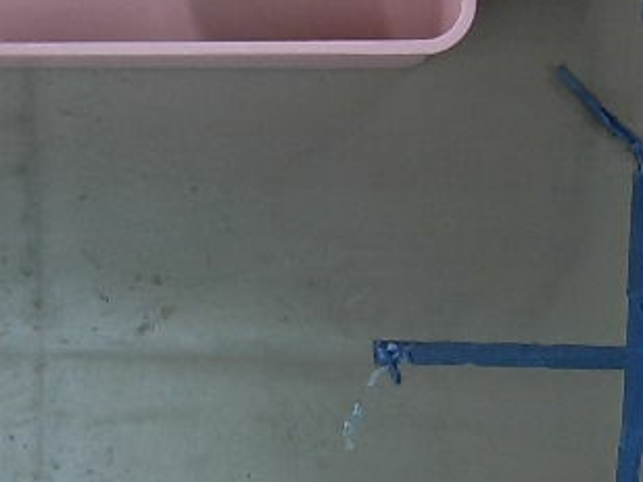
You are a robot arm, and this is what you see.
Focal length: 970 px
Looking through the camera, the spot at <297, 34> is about 16in away.
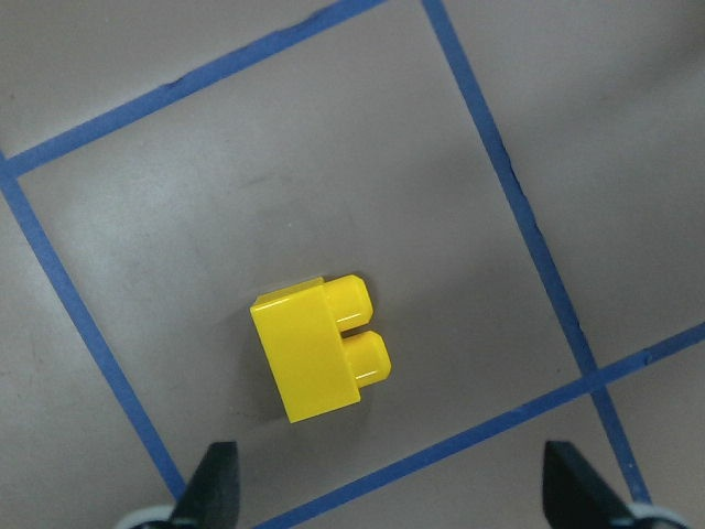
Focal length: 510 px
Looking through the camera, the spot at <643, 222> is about 11in away.
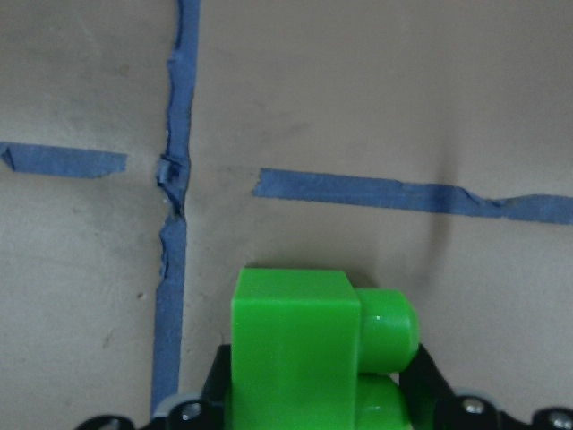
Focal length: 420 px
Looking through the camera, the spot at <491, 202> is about 6in away.
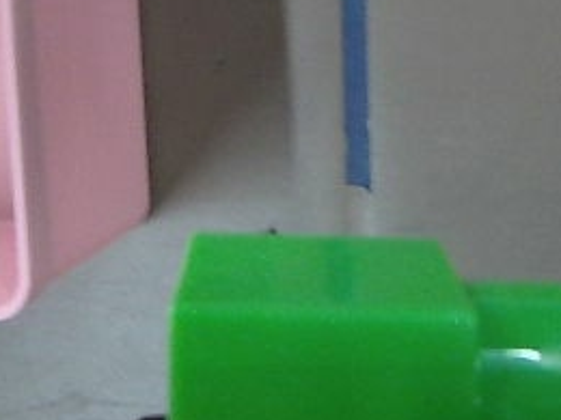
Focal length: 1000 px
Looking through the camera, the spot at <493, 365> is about 5in away.
